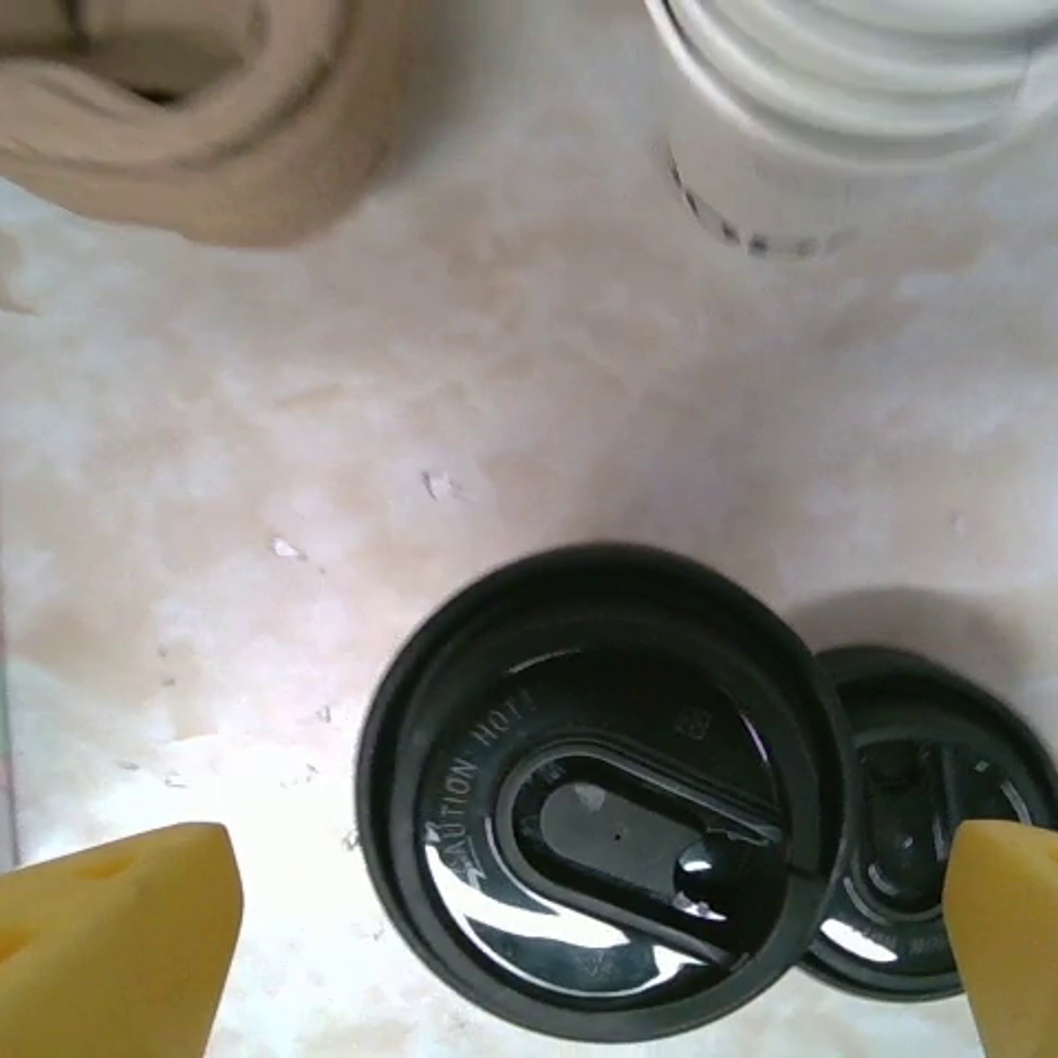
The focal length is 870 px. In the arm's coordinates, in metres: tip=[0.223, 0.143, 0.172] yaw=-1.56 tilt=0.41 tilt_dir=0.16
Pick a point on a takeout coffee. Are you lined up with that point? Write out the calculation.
Takeout coffee: at (600, 783)
Going straight down, the gripper lands at: (610, 744)
Gap right in the image ≈ -0.002 m
Gap up in the image ≈ -0.007 m
Image right, in the arm's axes = (cos(yaw), sin(yaw)) = (cos(-1.56), sin(-1.56)) = (0.011, -1.000)
Image up, in the arm's axes = (-sin(yaw), cos(yaw)) = (1.000, 0.011)
Move = gap right × image right + gap up × image up = -0.002 × (0.011, -1.000) + (-0.007) × (1.000, 0.011) = (-0.007, 0.002) m
Target = tip + move = (0.223, 0.143) + (-0.007, 0.002) = (0.216, 0.145) m
Distance to move = √((-0.007)² + 0.002²) = 0.007 m
Lined up (within 0.02 m)? 0.007 < 0.02, so yes
